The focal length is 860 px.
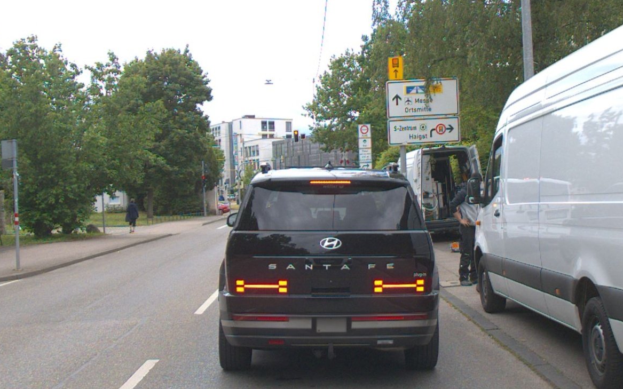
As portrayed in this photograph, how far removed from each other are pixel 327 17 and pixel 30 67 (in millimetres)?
14086

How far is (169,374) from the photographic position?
7236 mm

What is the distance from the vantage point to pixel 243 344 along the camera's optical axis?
674cm

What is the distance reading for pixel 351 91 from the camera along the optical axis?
209 feet

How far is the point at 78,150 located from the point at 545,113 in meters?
28.0

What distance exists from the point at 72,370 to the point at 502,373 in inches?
147

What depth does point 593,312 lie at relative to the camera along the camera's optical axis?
22.2 feet

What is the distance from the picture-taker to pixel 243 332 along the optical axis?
670 centimetres

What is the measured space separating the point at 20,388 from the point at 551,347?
189 inches

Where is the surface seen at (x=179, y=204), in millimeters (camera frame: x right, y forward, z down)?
(-11122, 73100, 801)

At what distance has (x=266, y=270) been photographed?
6.57 m

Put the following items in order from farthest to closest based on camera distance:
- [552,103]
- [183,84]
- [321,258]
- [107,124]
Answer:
1. [183,84]
2. [107,124]
3. [552,103]
4. [321,258]

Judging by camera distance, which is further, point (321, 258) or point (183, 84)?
point (183, 84)

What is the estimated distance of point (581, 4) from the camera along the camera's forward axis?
1969cm

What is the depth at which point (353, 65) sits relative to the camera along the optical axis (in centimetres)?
6449

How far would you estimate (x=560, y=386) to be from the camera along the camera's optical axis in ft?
22.5

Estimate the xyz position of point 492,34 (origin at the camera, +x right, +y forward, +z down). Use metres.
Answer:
(4.35, 20.59, -3.67)

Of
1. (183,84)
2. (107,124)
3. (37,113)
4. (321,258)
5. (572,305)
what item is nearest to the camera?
(321,258)

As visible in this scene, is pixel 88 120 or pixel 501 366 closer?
pixel 501 366

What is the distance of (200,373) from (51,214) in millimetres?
28069

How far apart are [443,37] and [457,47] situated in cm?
184

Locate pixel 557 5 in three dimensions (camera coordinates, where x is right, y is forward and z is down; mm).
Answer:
(5769, 20062, -4223)

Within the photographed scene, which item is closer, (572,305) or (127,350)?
(572,305)
